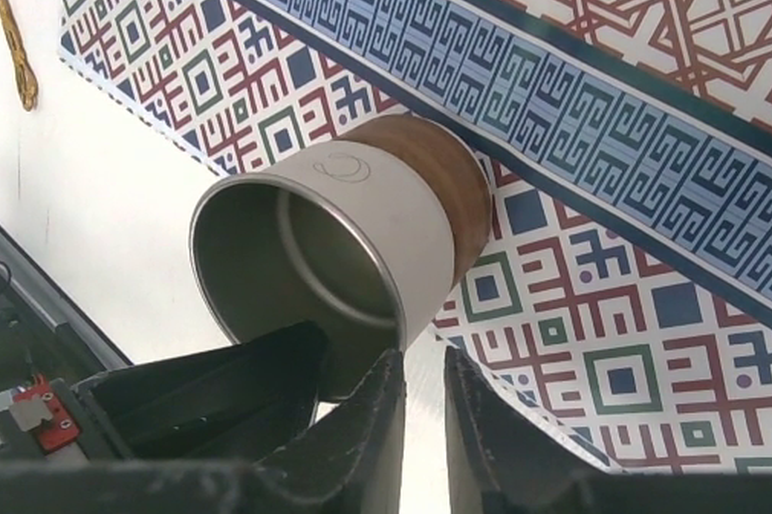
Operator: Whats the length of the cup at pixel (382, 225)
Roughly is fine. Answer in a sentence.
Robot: It measures roughly 10 centimeters.
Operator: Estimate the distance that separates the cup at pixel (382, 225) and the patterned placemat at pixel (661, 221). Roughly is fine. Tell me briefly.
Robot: Approximately 10 centimeters.
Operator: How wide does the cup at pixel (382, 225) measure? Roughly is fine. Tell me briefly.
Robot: Somewhere near 6 centimeters.
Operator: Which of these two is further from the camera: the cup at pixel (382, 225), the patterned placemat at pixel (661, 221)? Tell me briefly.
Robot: Probably the patterned placemat.
